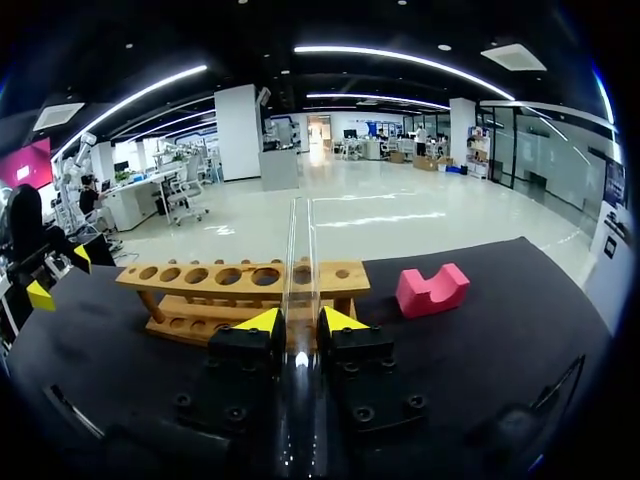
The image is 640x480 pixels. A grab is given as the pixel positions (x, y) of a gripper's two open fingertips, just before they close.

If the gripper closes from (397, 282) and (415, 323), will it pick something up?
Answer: Yes

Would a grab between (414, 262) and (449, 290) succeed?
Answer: No

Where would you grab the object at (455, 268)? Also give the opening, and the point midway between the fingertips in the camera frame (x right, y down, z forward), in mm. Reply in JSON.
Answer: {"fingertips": [[427, 277], [440, 318]], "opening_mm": 74, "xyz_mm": [151, 76, 213]}

